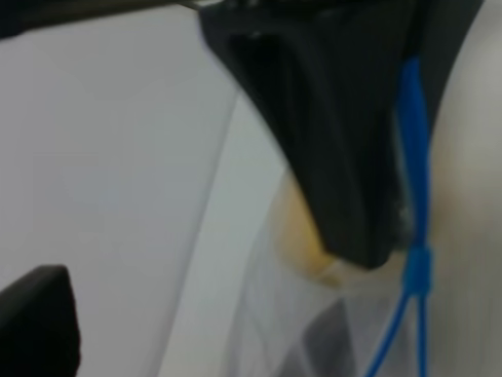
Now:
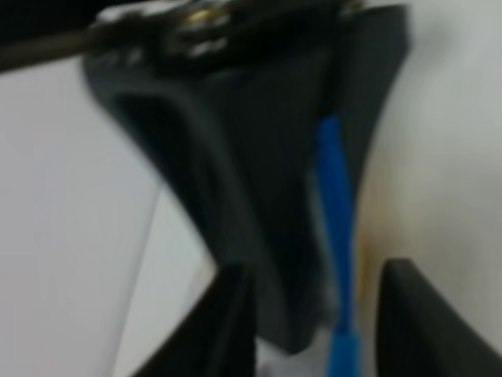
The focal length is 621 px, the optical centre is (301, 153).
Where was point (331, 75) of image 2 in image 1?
[417, 20]
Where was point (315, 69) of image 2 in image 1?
[405, 13]
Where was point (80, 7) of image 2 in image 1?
out of view
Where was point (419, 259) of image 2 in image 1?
[474, 219]
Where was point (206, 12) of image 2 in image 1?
out of view
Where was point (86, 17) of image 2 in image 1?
out of view
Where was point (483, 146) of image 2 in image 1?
out of view
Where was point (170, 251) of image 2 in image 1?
[229, 216]
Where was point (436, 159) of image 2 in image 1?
[493, 125]
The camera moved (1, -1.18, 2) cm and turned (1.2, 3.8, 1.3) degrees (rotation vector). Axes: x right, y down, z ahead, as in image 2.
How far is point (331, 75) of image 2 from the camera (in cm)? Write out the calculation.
Same point in image 1: (417, 20)
Lens distortion: small
With the camera's turn undone = (417, 20) rotated by (-1.2, -3.8, -1.3) degrees = (372, 33)
Parallax in y = 33 - 75 = -42 px
Pixels from centre = 33 - 153 = -120 px
Depth = (focal length * move down - pixels from centre * move ahead) / parallax = (621 * (-1.18) - (-120) * 2) / (-42) = (-732.78 - (-240)) / (-42) = -492.78 / (-42) = 11.7 cm
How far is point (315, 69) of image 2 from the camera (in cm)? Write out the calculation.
Same point in image 1: (405, 13)
Lens distortion: small
With the camera's turn undone = (405, 13) rotated by (-1.2, -3.8, -1.3) degrees = (360, 26)
Parallax in x = 360 - 315 = 45 px
Pixels from centre = 360 - 301 = 59 px
Depth = (focal length * move right - pixels from centre * move ahead) / parallax = (621 * 1 - 59 * 2) / 45 = (621 - 118) / 45 = 503 / 45 = 11.2 cm
